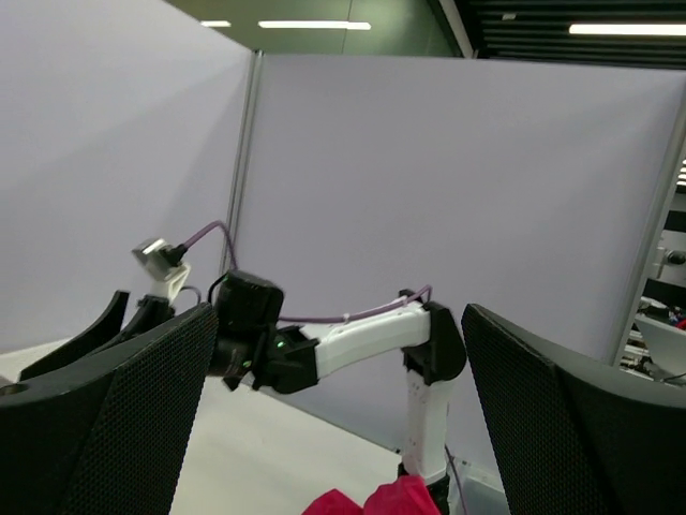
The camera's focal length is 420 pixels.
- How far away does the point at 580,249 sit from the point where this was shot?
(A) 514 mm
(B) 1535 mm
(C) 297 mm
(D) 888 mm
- D
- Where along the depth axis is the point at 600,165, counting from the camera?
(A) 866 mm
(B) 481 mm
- A
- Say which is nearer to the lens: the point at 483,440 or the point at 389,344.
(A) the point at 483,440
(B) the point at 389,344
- B
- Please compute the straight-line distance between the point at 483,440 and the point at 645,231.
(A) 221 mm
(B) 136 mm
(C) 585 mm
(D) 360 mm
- C
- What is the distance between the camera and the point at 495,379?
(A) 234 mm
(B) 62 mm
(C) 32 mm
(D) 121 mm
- D
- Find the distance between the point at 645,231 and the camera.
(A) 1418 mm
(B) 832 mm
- B
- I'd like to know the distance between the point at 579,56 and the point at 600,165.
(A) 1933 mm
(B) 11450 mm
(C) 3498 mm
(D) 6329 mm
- C
